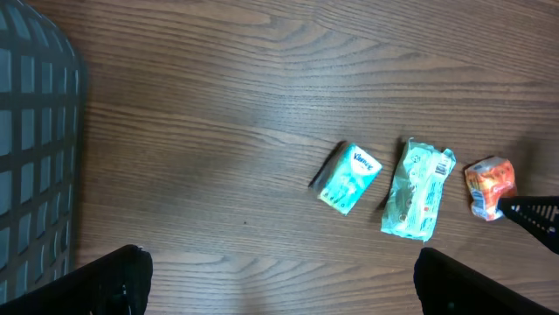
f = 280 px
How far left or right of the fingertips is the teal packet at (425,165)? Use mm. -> right by 176
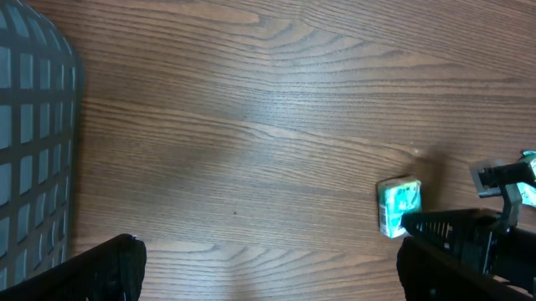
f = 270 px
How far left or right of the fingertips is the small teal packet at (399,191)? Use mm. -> right by 168
